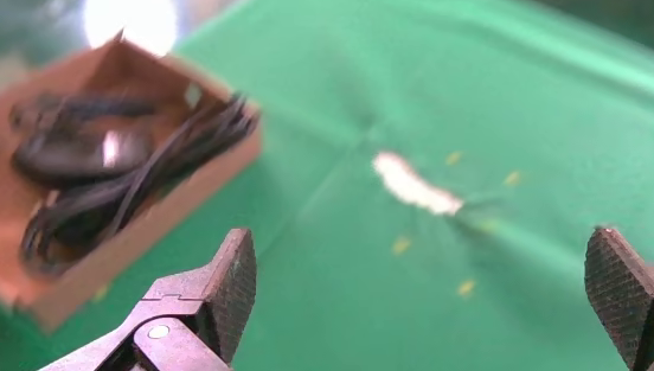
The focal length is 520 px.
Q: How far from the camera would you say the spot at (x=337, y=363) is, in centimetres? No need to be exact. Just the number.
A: 38
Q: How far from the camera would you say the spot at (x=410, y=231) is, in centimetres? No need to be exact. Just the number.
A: 46
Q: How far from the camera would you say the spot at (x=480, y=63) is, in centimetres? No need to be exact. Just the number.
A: 63
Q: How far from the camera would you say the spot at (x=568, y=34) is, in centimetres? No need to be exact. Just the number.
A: 69
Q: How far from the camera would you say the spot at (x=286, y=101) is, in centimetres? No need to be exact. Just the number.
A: 57
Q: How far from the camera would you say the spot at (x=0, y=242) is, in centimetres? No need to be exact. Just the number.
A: 45
